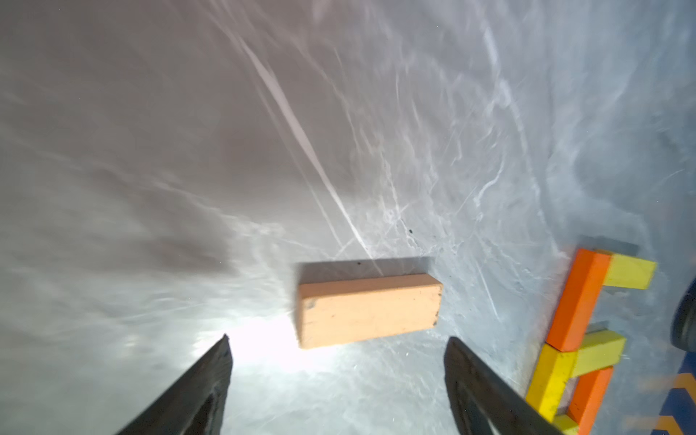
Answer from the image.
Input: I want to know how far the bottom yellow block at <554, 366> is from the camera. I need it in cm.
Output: 22.4 cm.
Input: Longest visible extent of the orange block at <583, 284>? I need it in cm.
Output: 8.8 cm.
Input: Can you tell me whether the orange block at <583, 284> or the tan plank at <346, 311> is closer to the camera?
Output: The tan plank.
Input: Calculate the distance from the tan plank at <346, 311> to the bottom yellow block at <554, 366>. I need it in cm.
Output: 23.0 cm.
